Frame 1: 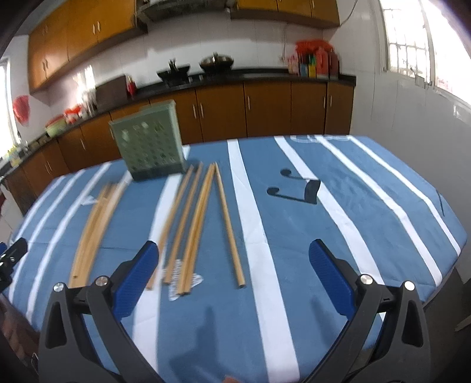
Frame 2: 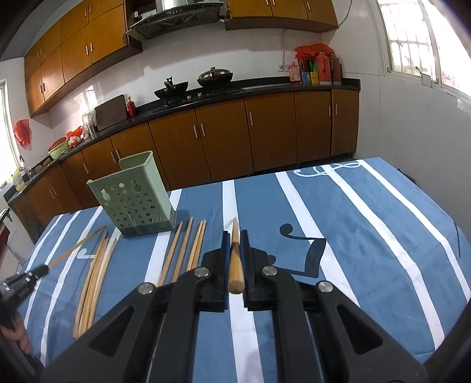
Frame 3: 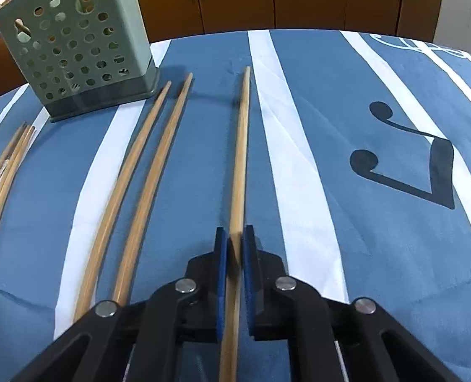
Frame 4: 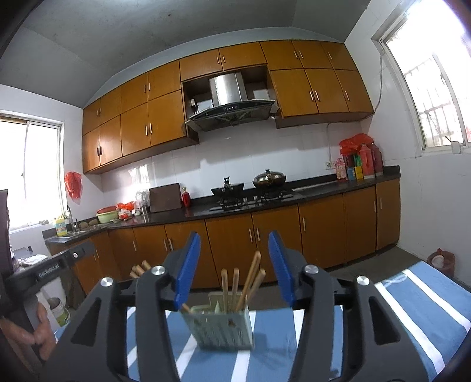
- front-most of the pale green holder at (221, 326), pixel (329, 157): the pale green holder at (221, 326)
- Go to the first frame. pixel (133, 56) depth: 128 centimetres
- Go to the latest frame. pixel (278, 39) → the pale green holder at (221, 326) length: 233 centimetres
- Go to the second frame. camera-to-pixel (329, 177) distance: 39 centimetres
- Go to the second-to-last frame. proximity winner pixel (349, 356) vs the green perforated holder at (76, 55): pixel (349, 356)
